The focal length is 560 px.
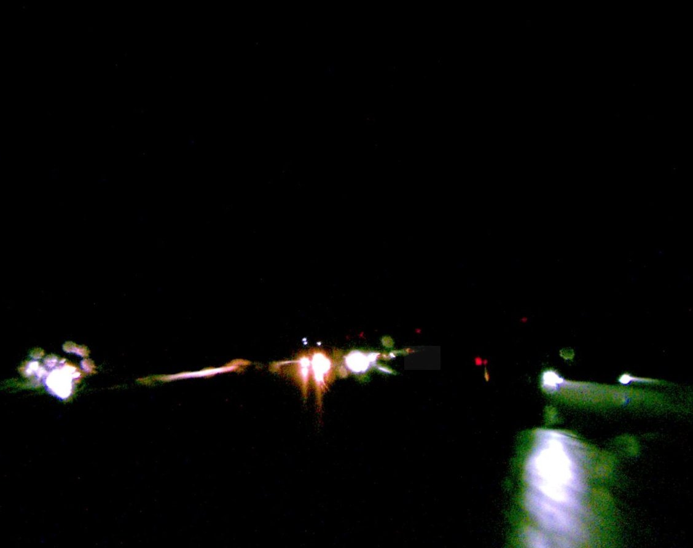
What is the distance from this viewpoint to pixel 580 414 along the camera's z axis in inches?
593

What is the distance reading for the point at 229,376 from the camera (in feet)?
133

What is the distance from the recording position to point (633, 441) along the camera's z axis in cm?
1077

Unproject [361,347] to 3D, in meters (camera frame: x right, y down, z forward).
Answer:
(0.10, 0.57, 4.19)

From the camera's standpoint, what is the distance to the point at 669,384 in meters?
16.4

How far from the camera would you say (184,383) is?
91.0 feet

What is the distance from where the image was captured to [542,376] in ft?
51.3

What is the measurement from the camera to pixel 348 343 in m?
4.10

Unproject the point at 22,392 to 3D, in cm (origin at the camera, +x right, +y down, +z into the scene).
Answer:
(-1763, 637, 2809)

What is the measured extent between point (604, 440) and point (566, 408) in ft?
15.4

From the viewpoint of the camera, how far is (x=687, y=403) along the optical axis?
51.0 feet

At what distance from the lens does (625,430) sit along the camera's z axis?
11.9 m

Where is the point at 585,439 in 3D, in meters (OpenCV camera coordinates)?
(4.56, 3.24, 10.92)
